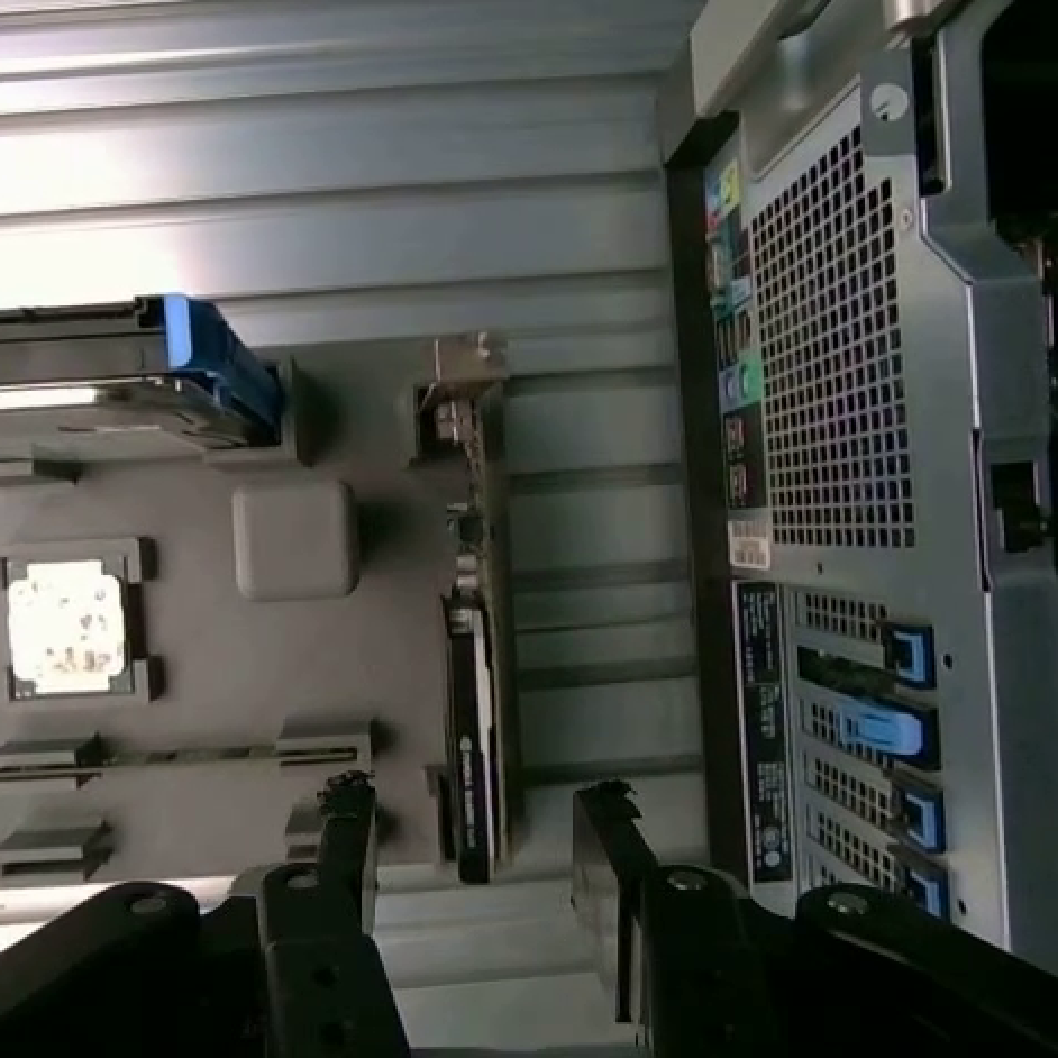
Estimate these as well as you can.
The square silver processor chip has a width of 4 centimetres.
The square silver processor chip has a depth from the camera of 33 centimetres.
